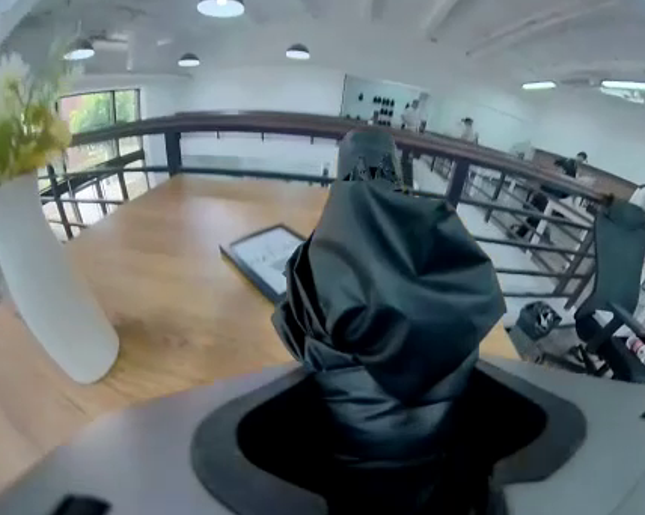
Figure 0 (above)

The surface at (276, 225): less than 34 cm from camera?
No
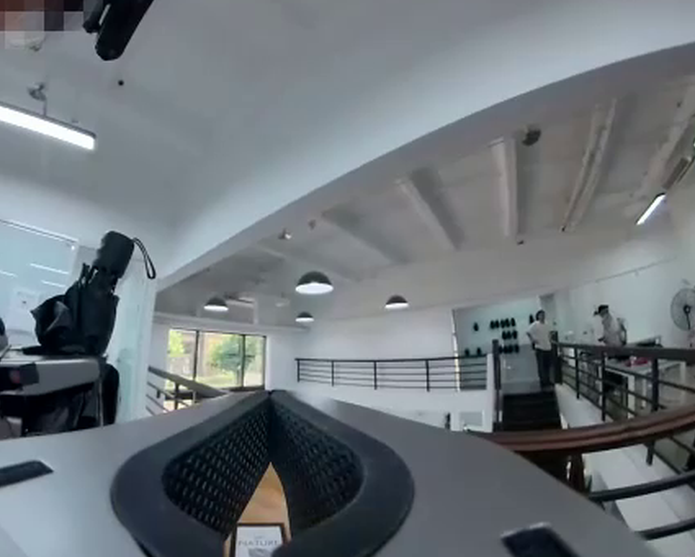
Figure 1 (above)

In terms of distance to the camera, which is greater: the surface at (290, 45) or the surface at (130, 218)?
The surface at (130, 218)
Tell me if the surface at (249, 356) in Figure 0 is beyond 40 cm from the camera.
No
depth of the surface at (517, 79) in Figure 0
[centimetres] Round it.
376 cm
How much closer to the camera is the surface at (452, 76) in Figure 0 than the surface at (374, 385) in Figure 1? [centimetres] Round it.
274 cm
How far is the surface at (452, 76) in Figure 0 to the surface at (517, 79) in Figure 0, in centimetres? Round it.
200 cm
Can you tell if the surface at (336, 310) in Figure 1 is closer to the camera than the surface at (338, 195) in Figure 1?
No
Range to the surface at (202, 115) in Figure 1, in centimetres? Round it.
213 cm
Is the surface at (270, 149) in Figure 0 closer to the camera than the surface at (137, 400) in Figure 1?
No
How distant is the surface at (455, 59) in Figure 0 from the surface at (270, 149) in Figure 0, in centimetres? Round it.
585 cm
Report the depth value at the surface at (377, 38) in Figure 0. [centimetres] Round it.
431 cm
